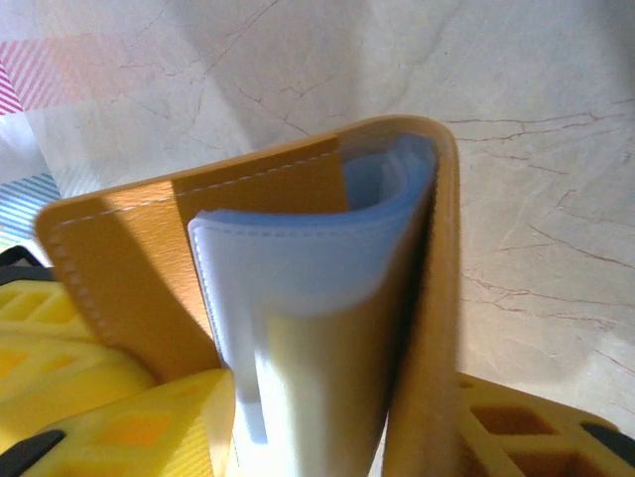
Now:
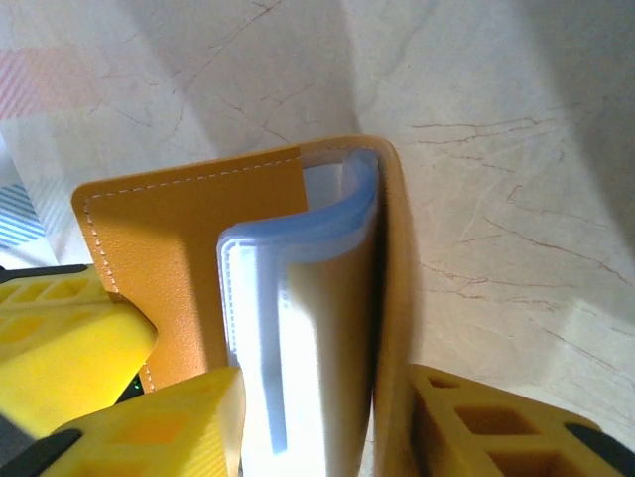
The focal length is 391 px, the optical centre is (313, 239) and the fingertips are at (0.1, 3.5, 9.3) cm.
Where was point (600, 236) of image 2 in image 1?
out of view
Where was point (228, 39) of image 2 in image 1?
[246, 25]
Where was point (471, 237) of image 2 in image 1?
[512, 244]
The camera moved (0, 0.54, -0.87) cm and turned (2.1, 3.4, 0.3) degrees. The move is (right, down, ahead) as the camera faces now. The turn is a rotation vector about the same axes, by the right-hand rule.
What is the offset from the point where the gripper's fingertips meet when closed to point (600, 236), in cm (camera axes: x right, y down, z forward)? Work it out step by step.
In image 1: out of view, so can't triangulate
Estimated depth ~ 8.7 cm
Right of the camera = (x - centre x) * depth / focal length = (600 - 313) * 8.7 / 391 = 6.4 cm
Down from the camera = (y - centre y) * depth / focal length = (236 - 239) * 8.7 / 391 = -0.1 cm
Offset = (right, down, depth) - fingertips = (6.4, -0.1, 8.7) - (0.1, 3.5, 9.3) = (6.3, -3.6, -0.6) cm
Between the fingers? no
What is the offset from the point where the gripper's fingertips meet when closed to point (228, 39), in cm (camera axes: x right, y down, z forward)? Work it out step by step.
In image 1: (246, 25)
Lens distortion: small
Without the rotation = (246, 25) rotated by (-2.1, -3.4, -0.3) degrees = (222, 41)
Parallax in x = 222 - 228 = -6 px, too small to triangulate
Estimated depth ~ 14.5 cm
Right of the camera = (x - centre x) * depth / focal length = (228 - 313) * 14.5 / 391 = -3.2 cm
Down from the camera = (y - centre y) * depth / focal length = (39 - 239) * 14.5 / 391 = -7.4 cm
Offset = (right, down, depth) - fingertips = (-3.2, -7.4, 14.5) - (0.1, 3.5, 9.3) = (-3.3, -10.9, 5.2) cm
Between the fingers? no
